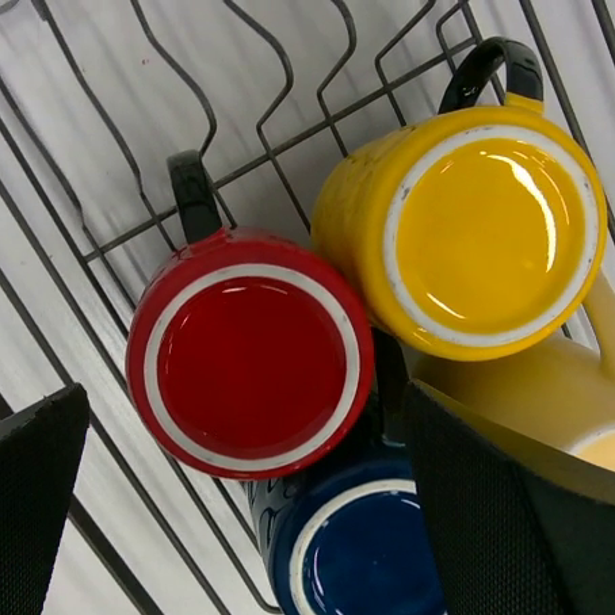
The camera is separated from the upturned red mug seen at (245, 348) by 17 centimeters.
